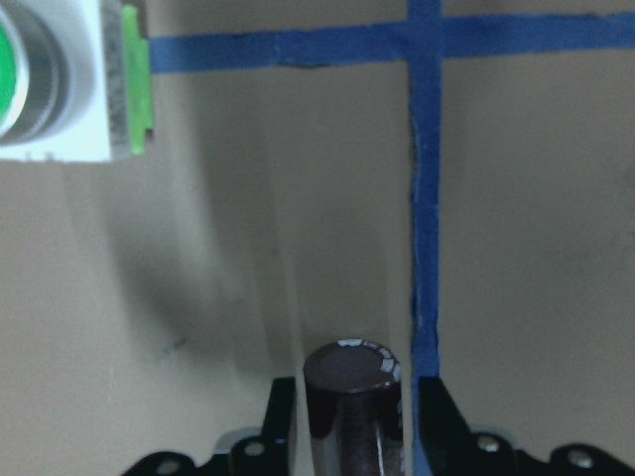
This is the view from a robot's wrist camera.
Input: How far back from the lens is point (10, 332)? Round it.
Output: 15 cm
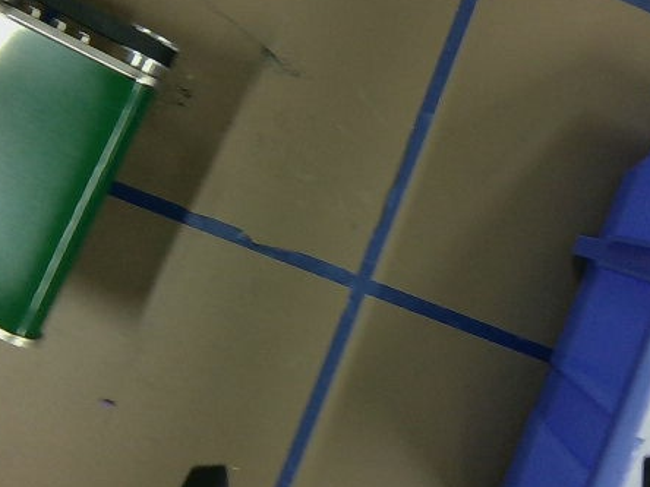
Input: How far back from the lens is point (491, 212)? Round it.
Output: 44 cm
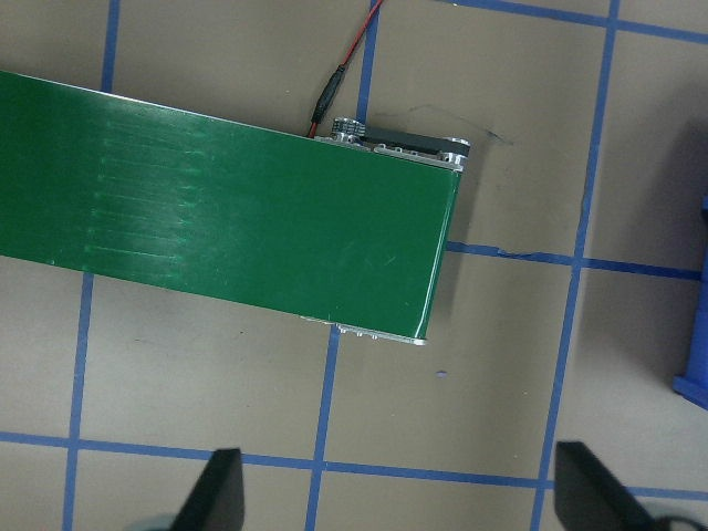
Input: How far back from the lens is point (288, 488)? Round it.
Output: 53 cm
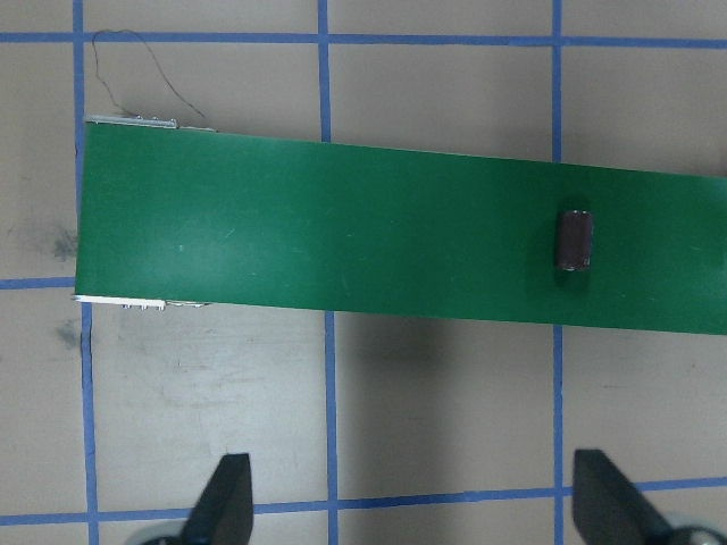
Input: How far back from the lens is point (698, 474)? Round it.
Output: 57 cm
